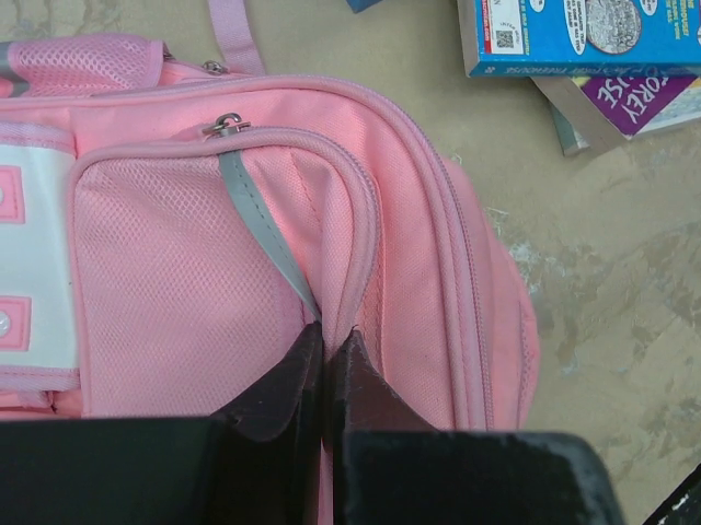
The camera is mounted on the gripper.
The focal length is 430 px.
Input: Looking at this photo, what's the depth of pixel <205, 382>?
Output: It's about 0.160m away.
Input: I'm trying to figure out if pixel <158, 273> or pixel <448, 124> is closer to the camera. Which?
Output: Pixel <158, 273> is closer.
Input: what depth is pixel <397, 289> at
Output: 0.145m, roughly.
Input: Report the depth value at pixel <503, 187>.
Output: Close to 0.348m.
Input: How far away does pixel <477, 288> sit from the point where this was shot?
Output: Looks like 0.141m.
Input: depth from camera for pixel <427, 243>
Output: Looks like 0.141m.
